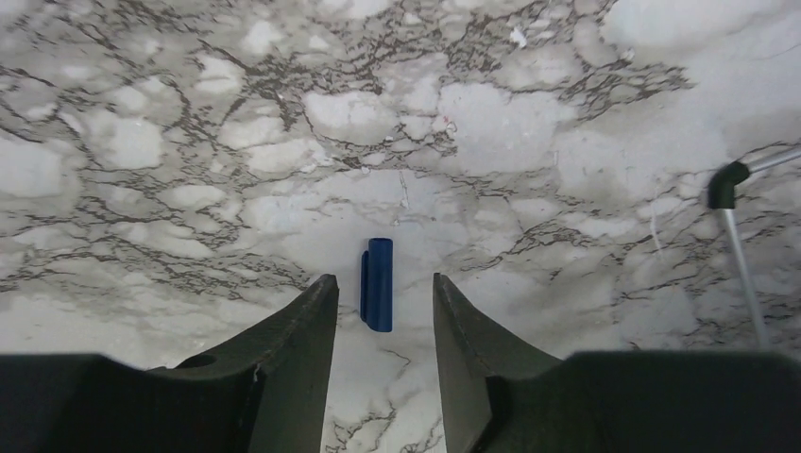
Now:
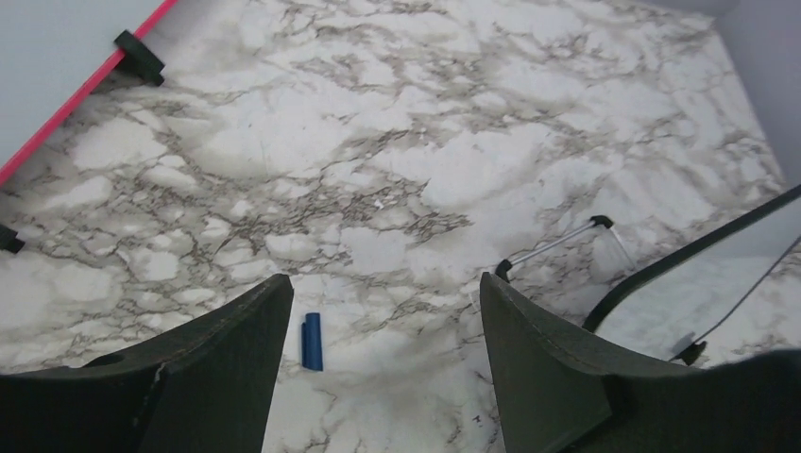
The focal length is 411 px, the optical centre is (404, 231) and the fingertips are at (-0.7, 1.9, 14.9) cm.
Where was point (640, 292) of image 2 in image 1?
out of view
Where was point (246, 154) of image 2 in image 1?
out of view
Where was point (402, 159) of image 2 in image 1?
out of view
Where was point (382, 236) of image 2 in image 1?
[515, 103]
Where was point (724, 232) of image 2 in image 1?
out of view
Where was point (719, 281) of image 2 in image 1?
out of view
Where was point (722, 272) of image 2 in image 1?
out of view
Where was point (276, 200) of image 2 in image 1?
[324, 23]
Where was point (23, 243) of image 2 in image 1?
out of view
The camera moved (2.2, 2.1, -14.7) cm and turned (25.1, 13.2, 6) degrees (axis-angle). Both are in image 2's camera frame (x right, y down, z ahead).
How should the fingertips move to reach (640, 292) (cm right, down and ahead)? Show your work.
Same point in image 1: out of view, so can't triangulate
Depth by eye: about 17.6 cm
Right of the camera = (x - centre x) * depth / focal length = (640 - 404) * 17.6 / 411 = 10.1 cm
Down from the camera = (y - centre y) * depth / focal length = (292 - 231) * 17.6 / 411 = 2.6 cm
From the fingertips = (right, down, depth) - fingertips = (10.1, 2.6, 17.6) - (-0.7, 1.9, 14.9) = (10.8, 0.7, 2.7) cm
Would closing now pinch that exact spot? no
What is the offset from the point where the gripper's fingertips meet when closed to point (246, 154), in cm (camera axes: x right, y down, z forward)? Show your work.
Same point in image 1: out of view, so can't triangulate
Depth by eye: about 32.9 cm
Right of the camera: about -12.8 cm
Down from the camera: about -6.2 cm
From the fingertips = (right, down, depth) - fingertips = (-12.8, -6.2, 32.9) - (-0.7, 1.9, 14.9) = (-12.1, -8.1, 18.0) cm
Would closing now pinch that exact spot? no
